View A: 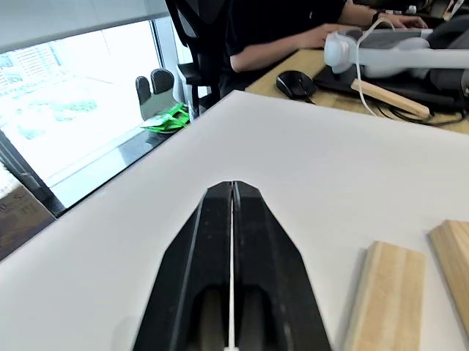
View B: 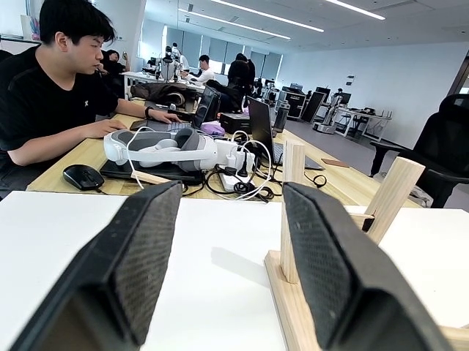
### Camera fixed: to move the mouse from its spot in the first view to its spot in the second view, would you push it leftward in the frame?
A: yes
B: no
A

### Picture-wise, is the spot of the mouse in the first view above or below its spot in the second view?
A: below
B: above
B

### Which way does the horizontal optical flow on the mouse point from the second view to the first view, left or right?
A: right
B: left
A

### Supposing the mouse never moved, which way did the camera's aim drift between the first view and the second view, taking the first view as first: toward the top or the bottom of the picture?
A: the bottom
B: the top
B

